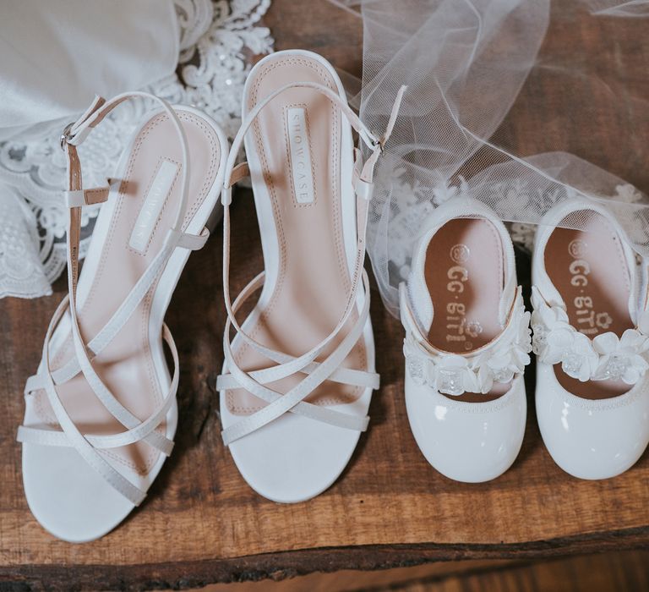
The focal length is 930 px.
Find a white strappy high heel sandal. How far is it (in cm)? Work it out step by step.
Pixel: (298, 284)
Opposite edges: (295, 501), (305, 54)
Apparent size = √((305 - 295)² + (501 - 54)²) = 447 px
Actual size ≈ 23.5 cm
Distance from the camera = focal length × actual size / apparent size = 930 × 23.5 / 447 = 48.9 cm
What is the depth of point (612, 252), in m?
0.481
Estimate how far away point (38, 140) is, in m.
0.516
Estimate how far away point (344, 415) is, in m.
0.474
